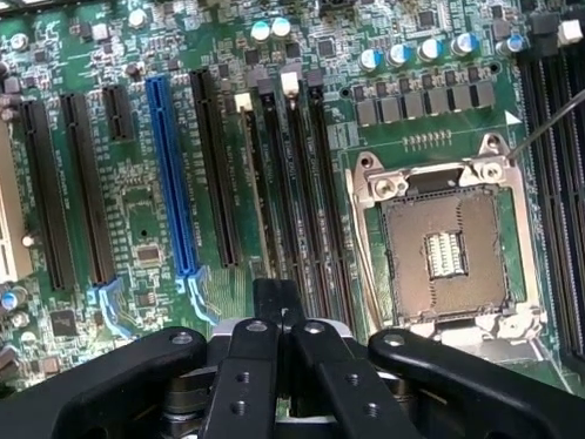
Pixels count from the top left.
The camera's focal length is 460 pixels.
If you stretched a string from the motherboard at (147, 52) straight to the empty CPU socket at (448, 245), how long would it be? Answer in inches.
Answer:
6 inches
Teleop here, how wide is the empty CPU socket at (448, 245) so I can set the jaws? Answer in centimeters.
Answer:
5 centimeters
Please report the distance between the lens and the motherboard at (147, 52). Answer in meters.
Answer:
0.22 meters
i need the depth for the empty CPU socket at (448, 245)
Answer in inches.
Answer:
8 inches
